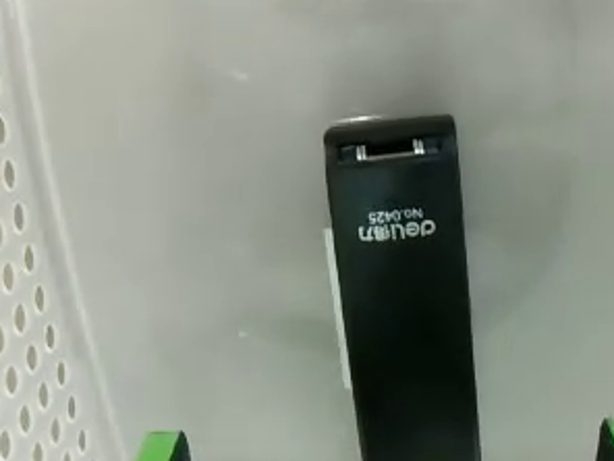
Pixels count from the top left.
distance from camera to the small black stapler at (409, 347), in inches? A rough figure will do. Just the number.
6
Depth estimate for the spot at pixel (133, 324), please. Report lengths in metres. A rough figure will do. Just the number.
0.22
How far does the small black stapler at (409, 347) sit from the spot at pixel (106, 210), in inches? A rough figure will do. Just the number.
4
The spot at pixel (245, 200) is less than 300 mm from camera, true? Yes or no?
Yes.
